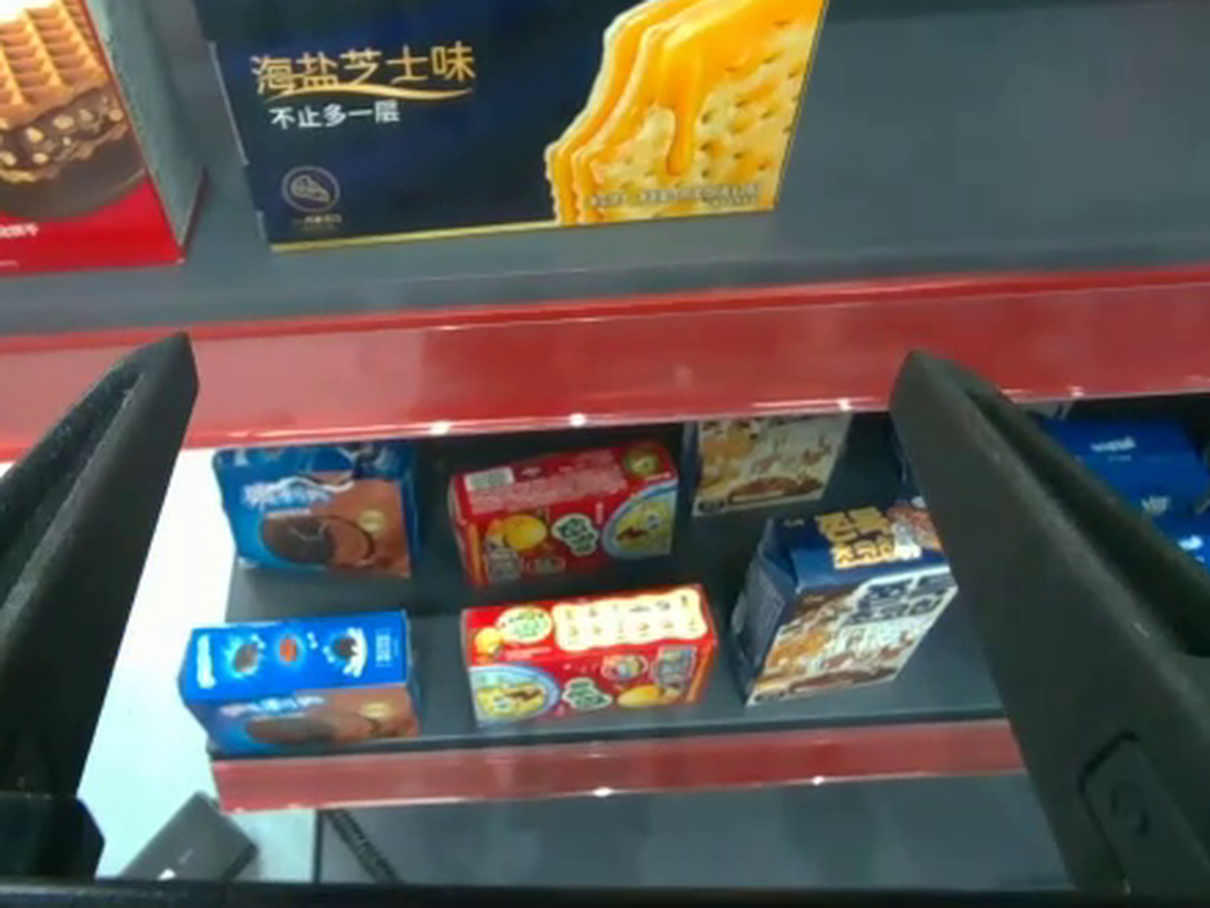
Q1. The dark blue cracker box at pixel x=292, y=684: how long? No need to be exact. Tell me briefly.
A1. Tip to tip, the dark blue cracker box at pixel x=292, y=684 measures about 12 cm.

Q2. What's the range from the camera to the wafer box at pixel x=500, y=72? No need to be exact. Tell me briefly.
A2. The estimated depth of the wafer box at pixel x=500, y=72 from the camera is 23 cm.

